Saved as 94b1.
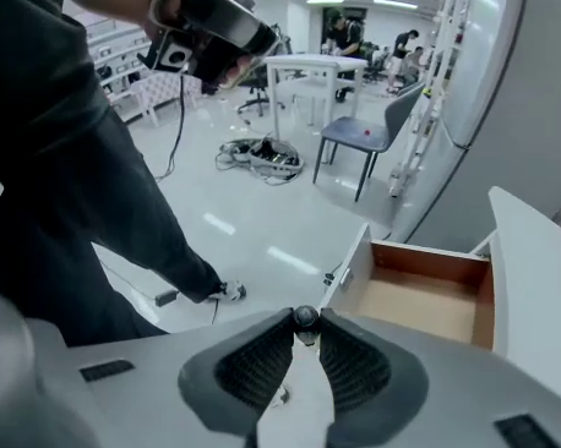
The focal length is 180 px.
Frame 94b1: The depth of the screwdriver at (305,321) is 4.0 inches.
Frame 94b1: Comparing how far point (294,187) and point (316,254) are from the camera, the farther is point (294,187).
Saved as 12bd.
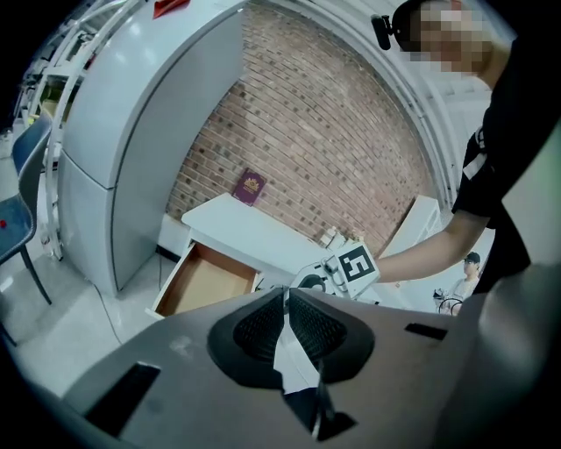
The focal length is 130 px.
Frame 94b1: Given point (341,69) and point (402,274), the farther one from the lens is point (341,69).
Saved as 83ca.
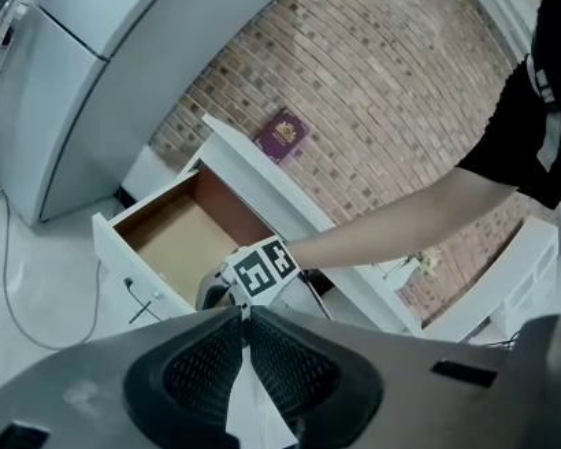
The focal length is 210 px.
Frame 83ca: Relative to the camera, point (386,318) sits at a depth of 21.4 inches.
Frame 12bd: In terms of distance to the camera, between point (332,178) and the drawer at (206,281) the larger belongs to point (332,178).
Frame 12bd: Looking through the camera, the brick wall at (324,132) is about 33.7 inches away.
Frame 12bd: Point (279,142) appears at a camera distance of 32.7 inches.
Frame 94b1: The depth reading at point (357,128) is 38.9 inches.
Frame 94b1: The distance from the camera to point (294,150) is 57.3 inches.
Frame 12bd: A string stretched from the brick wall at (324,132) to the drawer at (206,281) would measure 46.6 inches.
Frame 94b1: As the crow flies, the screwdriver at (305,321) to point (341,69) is 54.5 inches.
